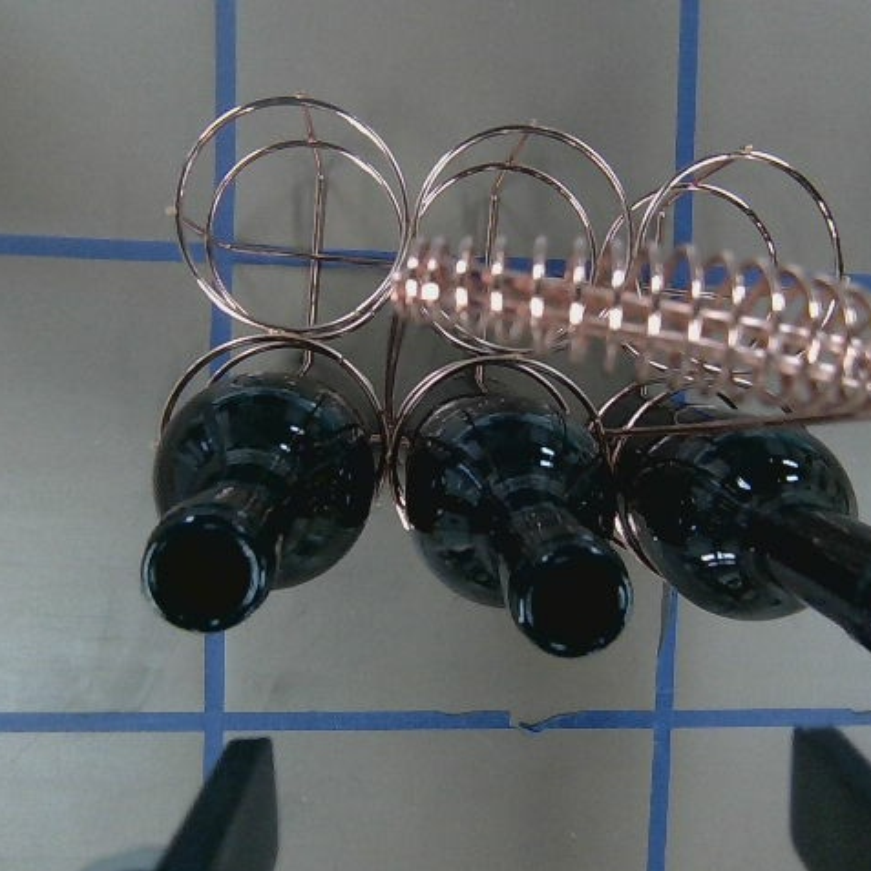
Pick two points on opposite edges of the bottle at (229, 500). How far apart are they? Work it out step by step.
Real size: about 6.8 cm
Opposite edges: (155, 491), (365, 517)
Size in pixels = sqrt((365 - 155)^2 + (517 - 491)^2) = 212 px
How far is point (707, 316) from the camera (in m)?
0.13
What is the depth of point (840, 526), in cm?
22.7
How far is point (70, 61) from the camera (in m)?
0.41
